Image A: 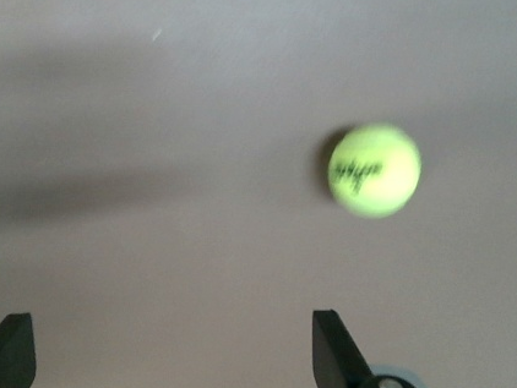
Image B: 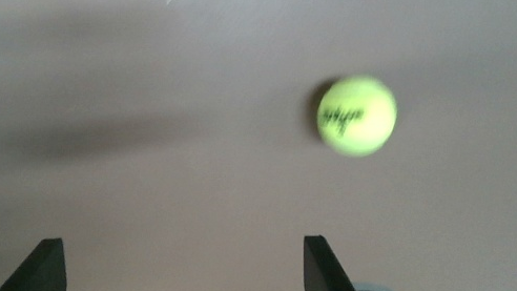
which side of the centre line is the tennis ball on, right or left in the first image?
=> right
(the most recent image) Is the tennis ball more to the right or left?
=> right
